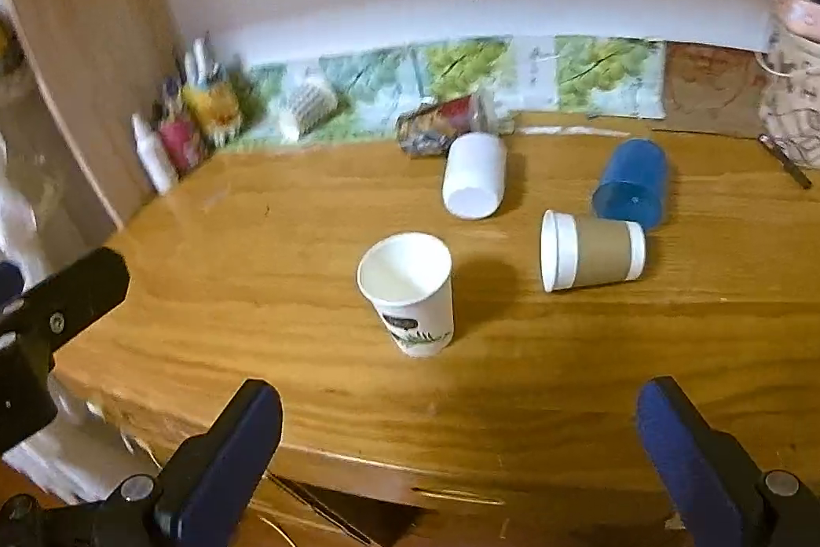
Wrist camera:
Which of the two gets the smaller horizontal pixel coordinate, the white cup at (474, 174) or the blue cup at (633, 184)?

The white cup.

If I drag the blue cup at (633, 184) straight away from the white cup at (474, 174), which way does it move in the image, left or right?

Right.

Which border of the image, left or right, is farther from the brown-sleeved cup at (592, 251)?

Left.

